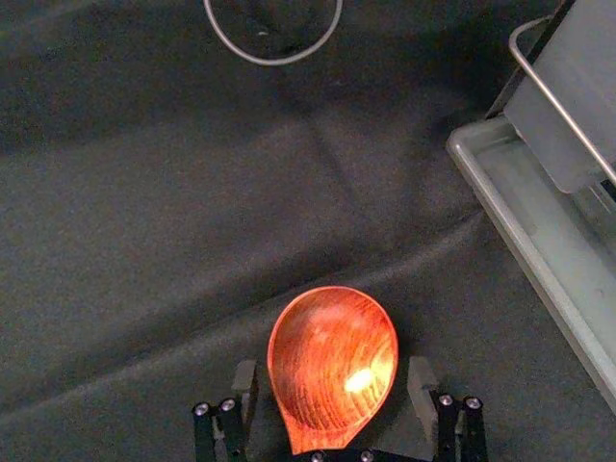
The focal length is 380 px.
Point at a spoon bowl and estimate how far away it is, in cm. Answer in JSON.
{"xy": [332, 362], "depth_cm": 18.7}
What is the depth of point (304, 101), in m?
0.27
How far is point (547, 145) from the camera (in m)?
0.19
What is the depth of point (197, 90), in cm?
27.5
